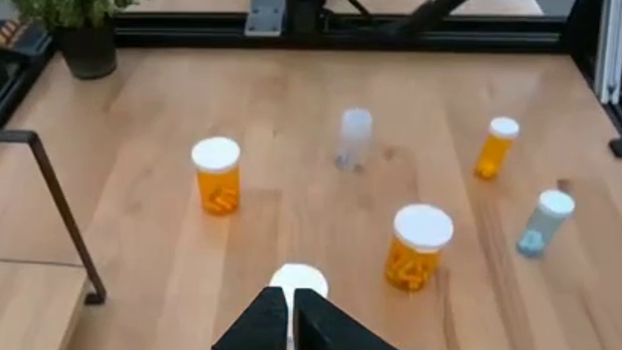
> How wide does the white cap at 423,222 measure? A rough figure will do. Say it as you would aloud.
Five centimetres
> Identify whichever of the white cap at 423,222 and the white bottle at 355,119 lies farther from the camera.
The white bottle
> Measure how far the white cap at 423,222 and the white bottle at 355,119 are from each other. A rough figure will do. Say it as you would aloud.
Fifteen centimetres
